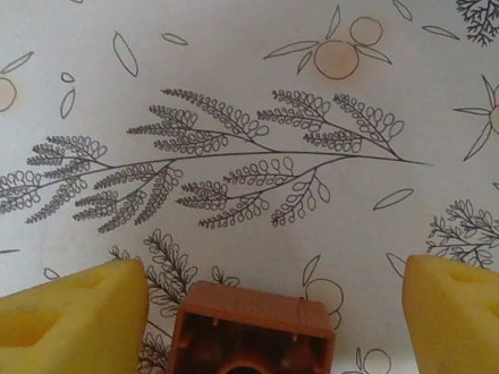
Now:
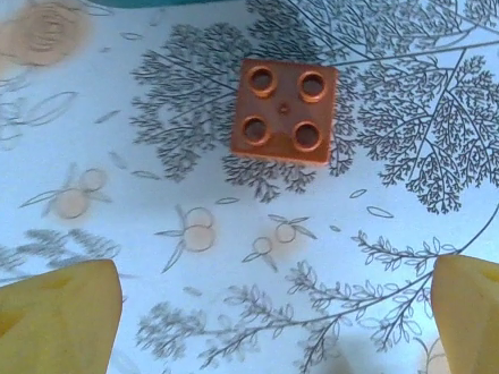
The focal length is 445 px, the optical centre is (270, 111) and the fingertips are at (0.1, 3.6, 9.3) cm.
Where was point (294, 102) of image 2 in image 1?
out of view
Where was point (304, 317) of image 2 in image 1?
out of view
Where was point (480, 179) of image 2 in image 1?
out of view
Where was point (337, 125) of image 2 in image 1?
out of view
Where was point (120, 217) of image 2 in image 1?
[405, 84]
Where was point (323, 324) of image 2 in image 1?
out of view
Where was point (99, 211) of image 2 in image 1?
[374, 73]
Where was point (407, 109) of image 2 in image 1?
out of view
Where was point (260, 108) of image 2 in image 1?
out of view
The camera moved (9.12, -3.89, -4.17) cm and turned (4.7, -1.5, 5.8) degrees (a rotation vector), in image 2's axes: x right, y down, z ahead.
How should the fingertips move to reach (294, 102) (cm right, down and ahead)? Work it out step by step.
Match in image 1: out of view, so can't triangulate
Depth by eye ≈ 13.9 cm
Right of the camera = (x - centre x) · depth / focal length = (294 - 270) · 13.9 / 445 = 0.7 cm
Down from the camera = (y - centre y) · depth / focal length = (102 - 111) · 13.9 / 445 = -0.3 cm
Offset = (right, down, depth) - fingertips = (0.7, -0.3, 13.9) - (0.1, 3.6, 9.3) = (0.6, -3.9, 4.6) cm
Between the fingers? no
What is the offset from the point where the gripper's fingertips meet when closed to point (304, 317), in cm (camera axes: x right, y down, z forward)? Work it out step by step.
Match in image 1: out of view, so can't triangulate
Depth by eye ≈ 14.7 cm
Right of the camera = (x - centre x) · depth / focal length = (304 - 270) · 14.7 / 445 = 1.1 cm
Down from the camera = (y - centre y) · depth / focal length = (317 - 111) · 14.7 / 445 = 6.8 cm
Offset = (right, down, depth) - fingertips = (1.1, 6.8, 14.7) - (0.1, 3.6, 9.3) = (1.0, 3.2, 5.4) cm
Between the fingers? no
